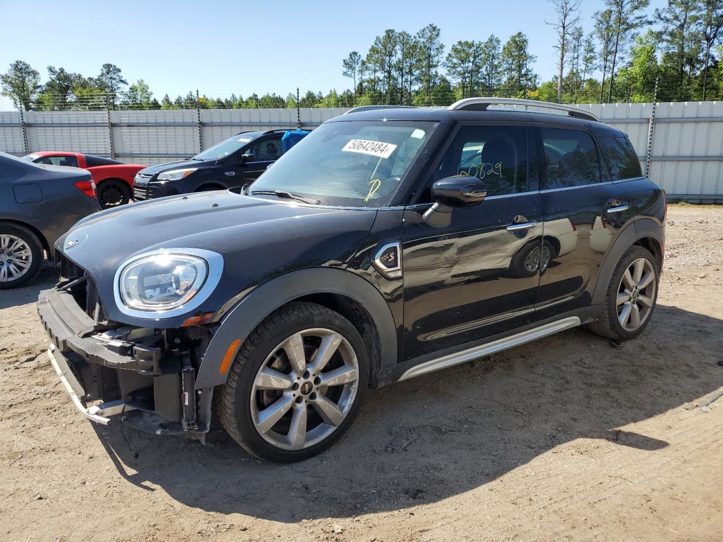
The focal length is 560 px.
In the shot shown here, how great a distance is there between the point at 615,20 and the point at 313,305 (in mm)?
61583

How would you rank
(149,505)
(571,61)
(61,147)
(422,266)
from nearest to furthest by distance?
(149,505) → (422,266) → (61,147) → (571,61)

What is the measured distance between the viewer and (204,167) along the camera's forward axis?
32.1ft

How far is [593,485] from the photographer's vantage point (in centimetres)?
282

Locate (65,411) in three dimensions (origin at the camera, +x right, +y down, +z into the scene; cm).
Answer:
(-182, 87, 347)

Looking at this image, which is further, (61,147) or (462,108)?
(61,147)

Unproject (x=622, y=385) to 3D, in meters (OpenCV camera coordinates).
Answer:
(1.89, 0.83, 4.08)

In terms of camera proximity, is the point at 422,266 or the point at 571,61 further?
the point at 571,61

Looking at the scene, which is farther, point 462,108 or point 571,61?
point 571,61

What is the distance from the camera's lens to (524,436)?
3316 millimetres

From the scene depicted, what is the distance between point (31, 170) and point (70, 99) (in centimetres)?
1828

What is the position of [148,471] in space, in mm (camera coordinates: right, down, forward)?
(-1092, 1026, 2893)

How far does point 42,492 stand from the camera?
2705mm

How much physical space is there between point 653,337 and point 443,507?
10.8ft

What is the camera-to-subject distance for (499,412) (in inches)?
142

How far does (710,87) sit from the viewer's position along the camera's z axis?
48.7 m

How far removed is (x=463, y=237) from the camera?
338 centimetres

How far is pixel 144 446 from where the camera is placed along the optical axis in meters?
3.11

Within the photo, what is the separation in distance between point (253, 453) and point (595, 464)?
5.92ft

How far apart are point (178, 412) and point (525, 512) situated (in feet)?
5.44

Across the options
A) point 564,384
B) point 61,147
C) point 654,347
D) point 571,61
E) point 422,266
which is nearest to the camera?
point 422,266

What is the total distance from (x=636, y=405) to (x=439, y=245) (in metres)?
1.80

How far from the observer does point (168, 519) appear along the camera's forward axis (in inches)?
99.2
